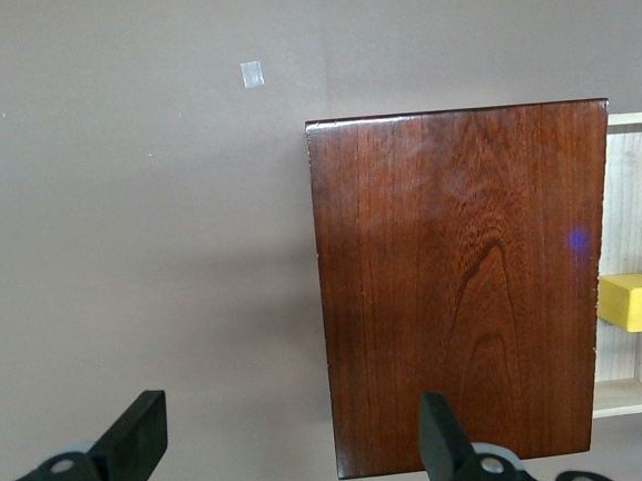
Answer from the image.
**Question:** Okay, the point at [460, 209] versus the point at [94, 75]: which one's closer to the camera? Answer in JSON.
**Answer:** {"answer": "point at [460, 209]"}

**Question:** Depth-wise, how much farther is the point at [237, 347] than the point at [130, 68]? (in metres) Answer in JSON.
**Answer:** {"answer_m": 0.081}

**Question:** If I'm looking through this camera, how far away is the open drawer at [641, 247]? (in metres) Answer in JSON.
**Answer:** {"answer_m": 0.483}

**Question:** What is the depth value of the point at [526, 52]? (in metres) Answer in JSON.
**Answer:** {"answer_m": 0.547}

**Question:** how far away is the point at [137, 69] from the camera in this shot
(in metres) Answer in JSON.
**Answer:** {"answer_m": 0.530}

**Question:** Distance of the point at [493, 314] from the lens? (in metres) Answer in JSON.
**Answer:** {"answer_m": 0.392}

